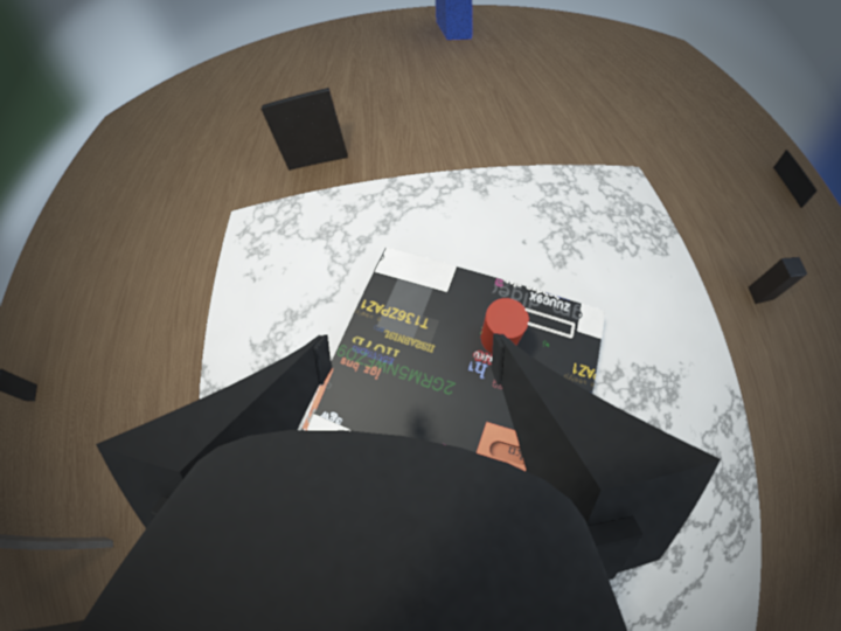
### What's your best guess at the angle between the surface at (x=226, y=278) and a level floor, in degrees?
~0 degrees.

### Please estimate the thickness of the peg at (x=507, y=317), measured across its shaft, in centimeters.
~2.8 centimetres.

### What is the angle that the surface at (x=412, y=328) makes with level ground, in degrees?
~0 degrees.

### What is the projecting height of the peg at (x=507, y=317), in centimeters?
~3.7 centimetres.

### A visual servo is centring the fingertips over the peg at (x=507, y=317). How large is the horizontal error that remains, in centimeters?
~7.1 centimetres.

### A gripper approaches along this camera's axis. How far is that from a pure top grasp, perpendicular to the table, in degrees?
~25 degrees.

